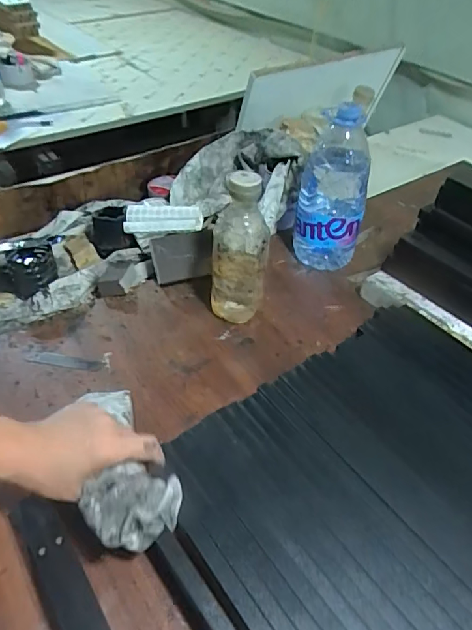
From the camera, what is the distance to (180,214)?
29.55 inches

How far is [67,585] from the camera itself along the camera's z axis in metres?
0.407

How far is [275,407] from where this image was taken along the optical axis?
537 millimetres

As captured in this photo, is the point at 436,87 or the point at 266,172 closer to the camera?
the point at 266,172

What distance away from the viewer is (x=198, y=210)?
0.752 m

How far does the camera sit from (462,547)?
438 millimetres

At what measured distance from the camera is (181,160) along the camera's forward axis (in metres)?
0.878

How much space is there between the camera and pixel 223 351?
2.149 ft

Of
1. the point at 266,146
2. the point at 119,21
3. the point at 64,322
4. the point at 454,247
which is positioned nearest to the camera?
the point at 454,247

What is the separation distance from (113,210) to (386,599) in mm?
635

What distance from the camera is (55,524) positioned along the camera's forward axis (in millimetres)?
425

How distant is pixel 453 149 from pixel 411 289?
22.42 inches

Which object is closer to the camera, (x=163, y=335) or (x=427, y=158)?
(x=163, y=335)

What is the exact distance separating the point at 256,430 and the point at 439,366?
9.47 inches

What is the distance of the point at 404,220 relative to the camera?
90.6 cm

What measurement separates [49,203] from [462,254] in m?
0.659

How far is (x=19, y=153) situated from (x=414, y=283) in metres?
0.976

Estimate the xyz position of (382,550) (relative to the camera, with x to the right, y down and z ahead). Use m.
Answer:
(0.131, 0.210, 0.434)

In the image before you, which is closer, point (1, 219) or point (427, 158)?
point (1, 219)

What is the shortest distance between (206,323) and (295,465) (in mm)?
265

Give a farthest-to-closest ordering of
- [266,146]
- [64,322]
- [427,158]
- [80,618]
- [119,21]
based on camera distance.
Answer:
[119,21] > [427,158] > [266,146] > [64,322] > [80,618]

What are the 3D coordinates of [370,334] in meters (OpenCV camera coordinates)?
(0.173, 0.025, 0.624)

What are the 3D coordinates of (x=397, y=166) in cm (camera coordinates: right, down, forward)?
(33.5, -30.8, 101.1)
